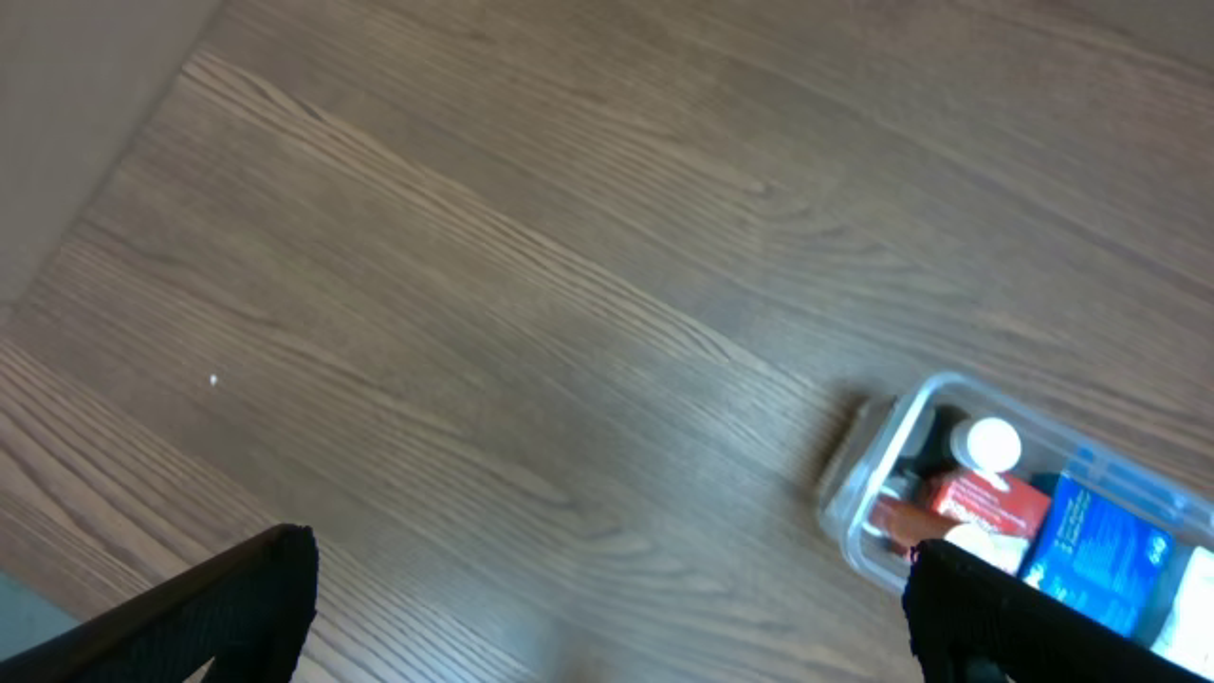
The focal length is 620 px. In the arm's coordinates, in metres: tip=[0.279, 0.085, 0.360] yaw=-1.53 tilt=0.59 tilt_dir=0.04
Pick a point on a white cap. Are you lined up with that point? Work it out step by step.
White cap: at (983, 439)
Where the gripper would land: (607, 453)
Offset right in the image ≈ 0.210 m
Offset up in the image ≈ 0.014 m
Image right, in the arm's axes = (cos(yaw), sin(yaw)) = (cos(-1.53), sin(-1.53)) = (0.041, -0.999)
Image up, in the arm's axes = (-sin(yaw), cos(yaw)) = (0.999, 0.041)
Move = offset right * image right + offset up * image up = 0.210 * (0.041, -0.999) + 0.014 * (0.999, 0.041) = (0.023, -0.209) m
Target = tip + move = (0.279, 0.085) + (0.023, -0.209) = (0.302, -0.124) m
Length of the move = sqrt(0.023^2 + (-0.209)^2) = 0.210 m
Lined up (within 0.02 m)? 0.210 >= 0.02, so no
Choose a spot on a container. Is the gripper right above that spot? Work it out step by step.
Container: at (892, 420)
Where the gripper would land: (607, 453)
Offset right in the image ≈ 0.170 m
Offset up in the image ≈ 0.025 m
Image right, in the arm's axes = (cos(yaw), sin(yaw)) = (cos(-1.53), sin(-1.53)) = (0.041, -0.999)
Image up, in the arm's axes = (-sin(yaw), cos(yaw)) = (0.999, 0.041)
Move = offset right * image right + offset up * image up = 0.170 * (0.041, -0.999) + 0.025 * (0.999, 0.041) = (0.032, -0.169) m
Target = tip + move = (0.279, 0.085) + (0.032, -0.169) = (0.311, -0.084) m
Length of the move = sqrt(0.032^2 + (-0.169)^2) = 0.172 m
Lined up (within 0.02 m)? 0.172 >= 0.02, so no
